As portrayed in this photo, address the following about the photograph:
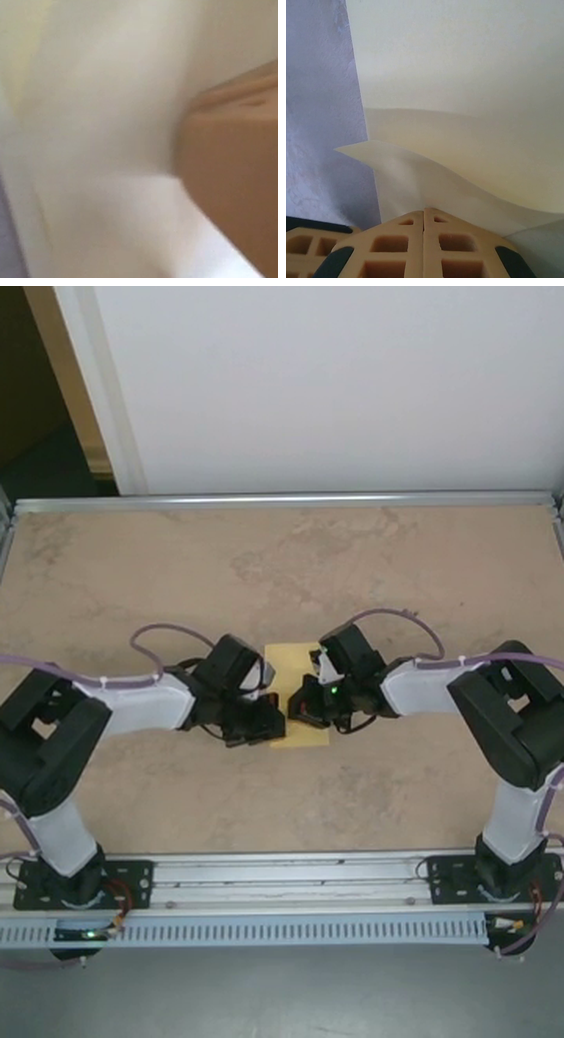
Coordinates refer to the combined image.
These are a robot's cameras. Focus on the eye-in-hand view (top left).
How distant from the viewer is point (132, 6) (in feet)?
0.242

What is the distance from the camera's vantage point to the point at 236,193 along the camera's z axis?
73 millimetres

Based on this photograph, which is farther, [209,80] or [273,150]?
[209,80]

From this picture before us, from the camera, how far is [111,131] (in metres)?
0.078

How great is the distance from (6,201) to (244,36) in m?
0.052

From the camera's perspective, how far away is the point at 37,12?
0.066 m

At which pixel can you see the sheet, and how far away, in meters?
[140, 107], 0.080 meters

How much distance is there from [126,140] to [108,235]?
1.8cm

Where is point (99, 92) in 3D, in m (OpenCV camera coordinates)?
(-0.006, -0.007, 0.075)

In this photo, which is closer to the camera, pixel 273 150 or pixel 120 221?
pixel 273 150

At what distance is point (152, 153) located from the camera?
0.276 feet

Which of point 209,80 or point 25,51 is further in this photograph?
point 209,80

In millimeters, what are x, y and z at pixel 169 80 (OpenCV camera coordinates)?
(5, -10, 82)

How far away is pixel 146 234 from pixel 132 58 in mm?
34

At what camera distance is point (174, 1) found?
0.255 feet

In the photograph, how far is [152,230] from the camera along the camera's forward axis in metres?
0.089

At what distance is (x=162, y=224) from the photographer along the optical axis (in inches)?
3.56
